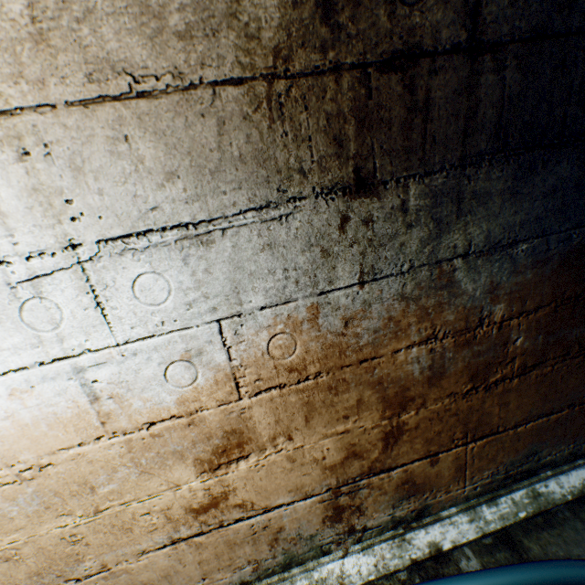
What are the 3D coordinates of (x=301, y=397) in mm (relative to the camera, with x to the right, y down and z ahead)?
(35, 422, 1180)

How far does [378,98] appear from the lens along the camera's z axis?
0.89m

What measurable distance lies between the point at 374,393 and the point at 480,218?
2.65 feet

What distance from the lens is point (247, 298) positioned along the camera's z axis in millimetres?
1007

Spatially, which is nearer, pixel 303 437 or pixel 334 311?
pixel 334 311

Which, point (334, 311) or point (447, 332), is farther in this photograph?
point (447, 332)

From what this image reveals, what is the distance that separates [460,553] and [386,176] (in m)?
1.96

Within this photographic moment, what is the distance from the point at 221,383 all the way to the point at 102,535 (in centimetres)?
83

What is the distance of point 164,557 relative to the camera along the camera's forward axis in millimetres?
1293

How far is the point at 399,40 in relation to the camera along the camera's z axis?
0.84 m

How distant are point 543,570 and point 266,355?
1.68 m

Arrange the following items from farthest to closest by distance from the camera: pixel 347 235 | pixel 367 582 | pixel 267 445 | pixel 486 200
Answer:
1. pixel 367 582
2. pixel 267 445
3. pixel 486 200
4. pixel 347 235

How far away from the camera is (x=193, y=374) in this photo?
3.45 feet

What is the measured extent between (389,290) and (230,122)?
77cm

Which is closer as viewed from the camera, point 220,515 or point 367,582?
point 220,515

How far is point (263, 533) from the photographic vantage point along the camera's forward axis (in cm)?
138

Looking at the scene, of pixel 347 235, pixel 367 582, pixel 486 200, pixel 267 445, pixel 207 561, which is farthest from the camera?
pixel 367 582

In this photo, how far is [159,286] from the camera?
0.93 metres

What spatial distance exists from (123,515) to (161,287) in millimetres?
980

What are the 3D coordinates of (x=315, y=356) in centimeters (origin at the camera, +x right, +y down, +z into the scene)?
(9, 25, 114)

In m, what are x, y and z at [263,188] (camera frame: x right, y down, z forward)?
(-0.09, -0.32, 0.91)

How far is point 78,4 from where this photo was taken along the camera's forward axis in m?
0.66

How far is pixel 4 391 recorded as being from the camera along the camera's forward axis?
94cm
